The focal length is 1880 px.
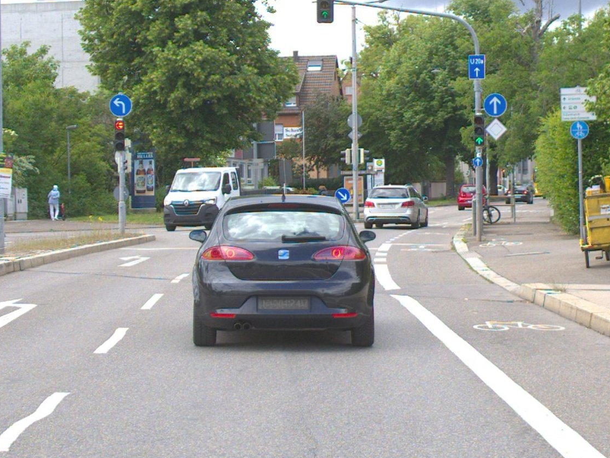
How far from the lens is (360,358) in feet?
56.5

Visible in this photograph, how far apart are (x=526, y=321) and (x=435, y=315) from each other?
1605mm

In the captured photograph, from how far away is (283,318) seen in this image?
16.7 m

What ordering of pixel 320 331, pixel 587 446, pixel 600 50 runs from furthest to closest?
pixel 600 50 → pixel 320 331 → pixel 587 446

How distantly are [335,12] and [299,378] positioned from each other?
3425 cm

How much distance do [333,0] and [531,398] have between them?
117ft

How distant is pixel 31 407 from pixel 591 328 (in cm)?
907

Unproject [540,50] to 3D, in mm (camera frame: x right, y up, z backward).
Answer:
(7845, 5890, -62695)

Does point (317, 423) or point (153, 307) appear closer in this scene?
point (317, 423)

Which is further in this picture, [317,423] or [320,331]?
[320,331]

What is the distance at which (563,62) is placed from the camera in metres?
60.7

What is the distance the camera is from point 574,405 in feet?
45.0

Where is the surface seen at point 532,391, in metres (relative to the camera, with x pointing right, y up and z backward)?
(1.75, -1.24, -14.48)

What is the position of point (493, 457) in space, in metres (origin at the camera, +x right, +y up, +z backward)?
(1.11, -1.33, -11.06)

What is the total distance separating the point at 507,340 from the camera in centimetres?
1912

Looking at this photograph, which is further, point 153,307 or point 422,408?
point 153,307

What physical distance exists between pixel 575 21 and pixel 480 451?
53.6 metres

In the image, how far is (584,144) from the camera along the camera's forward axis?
43.7 metres

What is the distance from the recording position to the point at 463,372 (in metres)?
15.9

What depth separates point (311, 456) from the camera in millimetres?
10949

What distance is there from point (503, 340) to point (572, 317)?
3.45 meters

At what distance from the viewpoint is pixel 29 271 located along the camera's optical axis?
105ft

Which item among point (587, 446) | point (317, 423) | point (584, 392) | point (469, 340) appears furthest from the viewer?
point (469, 340)
